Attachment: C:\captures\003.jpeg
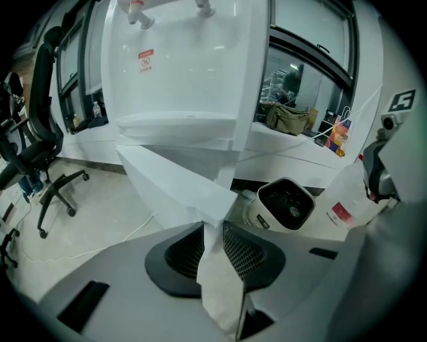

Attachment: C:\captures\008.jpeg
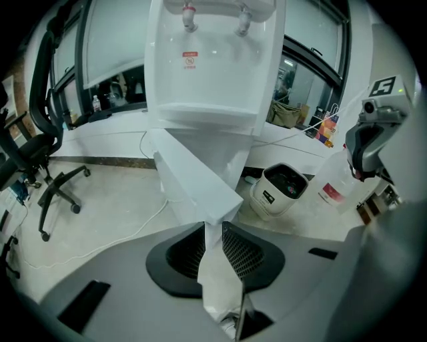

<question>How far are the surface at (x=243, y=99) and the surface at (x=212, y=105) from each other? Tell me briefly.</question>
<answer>Just about 8.1 centimetres.</answer>
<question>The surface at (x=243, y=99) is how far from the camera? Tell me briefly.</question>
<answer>Maybe 21.0 centimetres.</answer>
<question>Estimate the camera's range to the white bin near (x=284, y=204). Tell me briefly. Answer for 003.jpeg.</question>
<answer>Approximately 39.5 centimetres.</answer>
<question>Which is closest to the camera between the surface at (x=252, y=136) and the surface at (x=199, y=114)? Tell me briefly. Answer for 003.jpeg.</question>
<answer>the surface at (x=199, y=114)</answer>
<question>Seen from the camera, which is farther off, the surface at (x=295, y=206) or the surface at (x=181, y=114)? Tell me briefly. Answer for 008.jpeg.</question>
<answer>That would be the surface at (x=295, y=206).</answer>
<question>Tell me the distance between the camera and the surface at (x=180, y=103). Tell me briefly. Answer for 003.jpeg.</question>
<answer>Maybe 15.6 centimetres.</answer>
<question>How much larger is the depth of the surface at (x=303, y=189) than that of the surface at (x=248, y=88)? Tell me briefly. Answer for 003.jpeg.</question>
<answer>Roughly 25.4 centimetres farther from the camera.</answer>
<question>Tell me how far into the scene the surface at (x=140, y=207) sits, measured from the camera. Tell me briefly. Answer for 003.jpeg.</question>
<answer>Somewhere near 46.9 centimetres.</answer>
